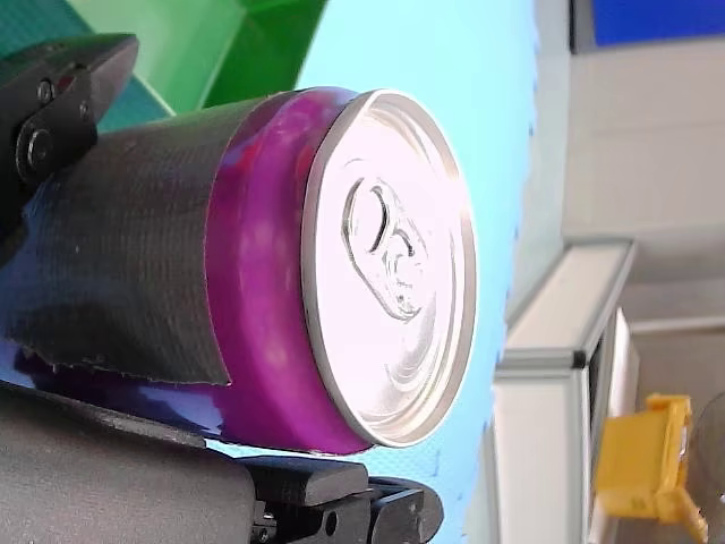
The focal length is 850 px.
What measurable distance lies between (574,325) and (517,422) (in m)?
0.212

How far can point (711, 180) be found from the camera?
5.248ft

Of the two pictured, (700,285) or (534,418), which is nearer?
(534,418)

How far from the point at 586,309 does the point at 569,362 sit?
19.7cm

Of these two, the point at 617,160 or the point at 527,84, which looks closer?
the point at 527,84

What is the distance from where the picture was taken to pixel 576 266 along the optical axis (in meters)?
1.637

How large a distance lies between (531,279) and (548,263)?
10.4 cm

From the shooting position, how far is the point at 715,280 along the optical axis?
5.533 ft

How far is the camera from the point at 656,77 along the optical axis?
5.778ft

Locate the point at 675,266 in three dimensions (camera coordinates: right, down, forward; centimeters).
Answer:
(77.9, 6.6, 170.9)

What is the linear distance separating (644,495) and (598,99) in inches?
37.54

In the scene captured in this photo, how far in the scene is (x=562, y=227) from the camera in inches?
69.41

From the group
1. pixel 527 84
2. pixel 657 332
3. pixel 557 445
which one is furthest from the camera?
pixel 657 332

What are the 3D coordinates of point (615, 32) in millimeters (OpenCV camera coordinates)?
(707, -514, 1869)

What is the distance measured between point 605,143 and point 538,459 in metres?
0.816

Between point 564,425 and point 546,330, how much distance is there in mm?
198

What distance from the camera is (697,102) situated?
168.0 cm

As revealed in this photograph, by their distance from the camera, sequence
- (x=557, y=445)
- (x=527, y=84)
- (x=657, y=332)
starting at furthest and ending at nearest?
(x=657, y=332) → (x=557, y=445) → (x=527, y=84)

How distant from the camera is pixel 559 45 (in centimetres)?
185.8

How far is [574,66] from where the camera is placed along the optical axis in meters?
1.903

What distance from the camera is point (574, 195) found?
178.3 cm

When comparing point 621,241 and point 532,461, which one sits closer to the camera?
point 532,461

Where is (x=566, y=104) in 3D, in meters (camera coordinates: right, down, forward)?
(0.555, -0.315, 1.853)
